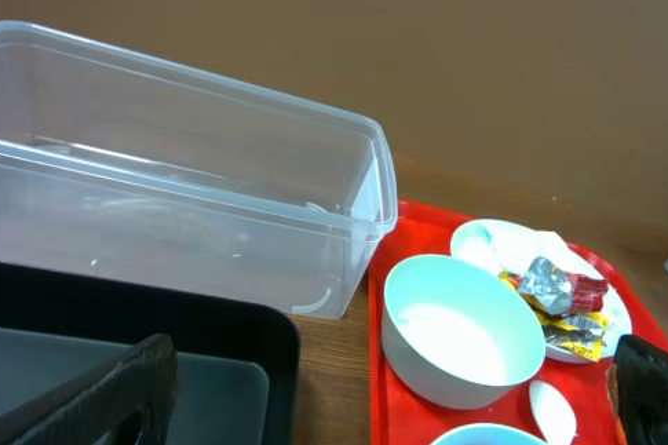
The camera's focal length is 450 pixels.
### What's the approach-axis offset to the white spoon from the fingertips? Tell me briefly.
Approx. 5.7 in.

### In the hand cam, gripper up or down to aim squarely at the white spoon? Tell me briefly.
Down in the wrist-cam view.

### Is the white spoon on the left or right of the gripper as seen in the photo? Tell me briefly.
My answer: right.

